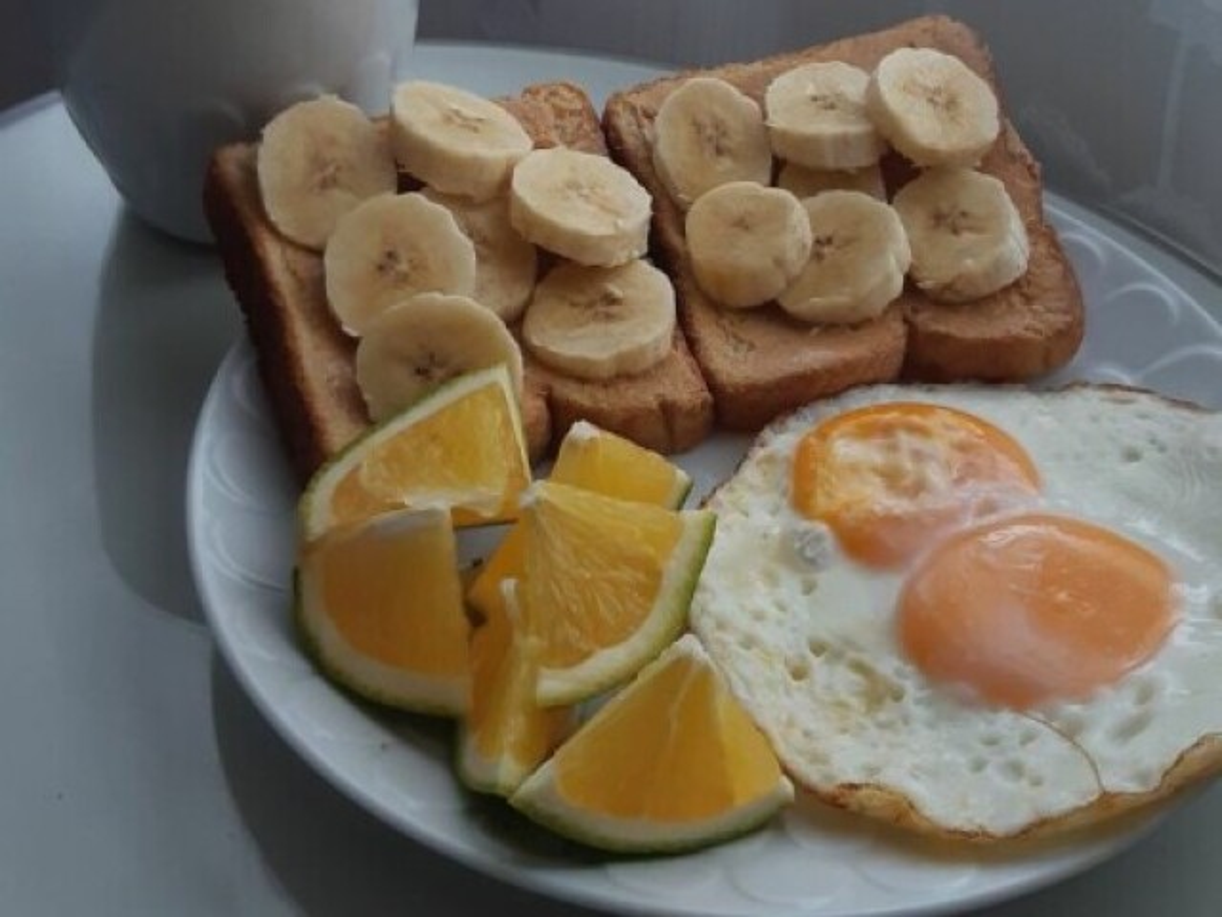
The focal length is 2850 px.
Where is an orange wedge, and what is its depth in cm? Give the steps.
Location: (661, 765)
Opposite edges: (516, 807), (762, 734)
Span in the image = √((762 - 516)² + (807 - 734)²) = 257 px
Physical span ≈ 4.5 cm
Distance from the camera = focal length × physical span / span in the image = 2850 × 4.5 / 257 = 49.9 cm
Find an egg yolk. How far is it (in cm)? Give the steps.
Location: (1035, 610)
Opposite edges: (898, 619), (1171, 598)
Span in the image = √((1171 - 898)² + (619 - 598)²) = 274 px
Physical span ≈ 5.3 cm
Distance from the camera = focal length × physical span / span in the image = 2850 × 5.3 / 274 = 55.1 cm
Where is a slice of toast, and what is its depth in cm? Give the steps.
Location: (327, 350)
Opposite edges: (228, 277), (705, 388)
Span in the image = √((705 - 228)² + (388 - 277)²) = 490 px
Physical span ≈ 10.3 cm
Distance from the camera = focal length × physical span / span in the image = 2850 × 10.3 / 490 = 59.9 cm
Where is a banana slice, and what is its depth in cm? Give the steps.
Location: (428, 350)
Opposite edges: (358, 373), (505, 327)
Span in the image = √((505 - 358)² + (373 - 327)²) = 154 px
Physical span ≈ 3.1 cm
Distance from the camera = focal length × physical span / span in the image = 2850 × 3.1 / 154 = 57.4 cm
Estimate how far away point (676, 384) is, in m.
0.60
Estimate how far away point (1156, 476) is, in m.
0.58
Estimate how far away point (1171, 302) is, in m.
0.63
